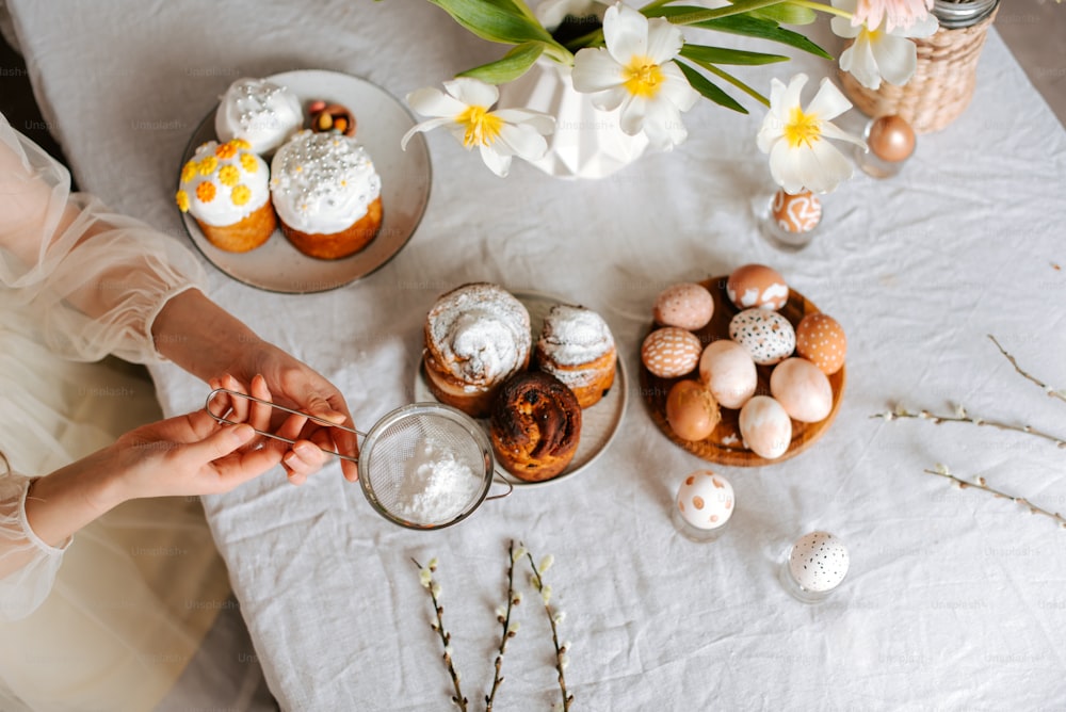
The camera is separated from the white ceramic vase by 0.882 m.
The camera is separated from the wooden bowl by 0.878 m.
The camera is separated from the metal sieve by 0.808 m.
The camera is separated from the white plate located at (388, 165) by 0.936 m.
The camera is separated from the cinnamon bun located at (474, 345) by 0.824 m.
